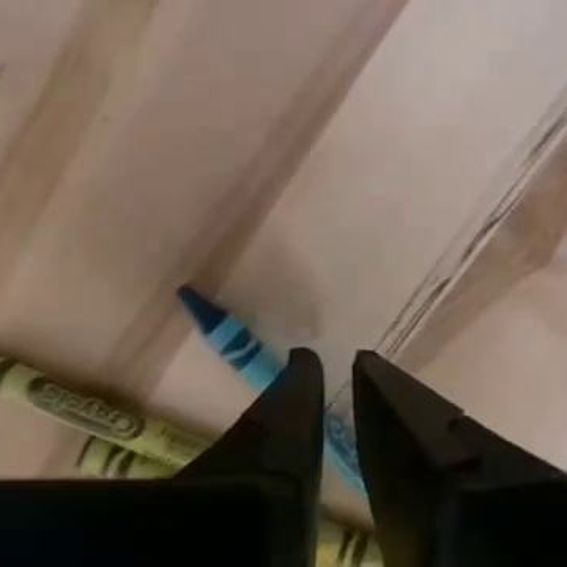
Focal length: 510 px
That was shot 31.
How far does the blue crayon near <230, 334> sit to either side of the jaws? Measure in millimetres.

For the blue crayon near <230, 334>: 25 mm to the left.

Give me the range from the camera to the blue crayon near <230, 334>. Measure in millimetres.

I'd estimate 120 mm.

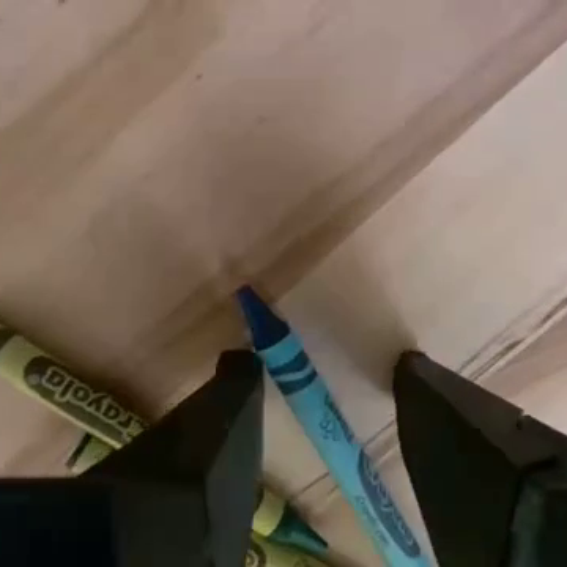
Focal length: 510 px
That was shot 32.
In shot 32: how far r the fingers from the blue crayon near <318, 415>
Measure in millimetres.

About 12 mm.

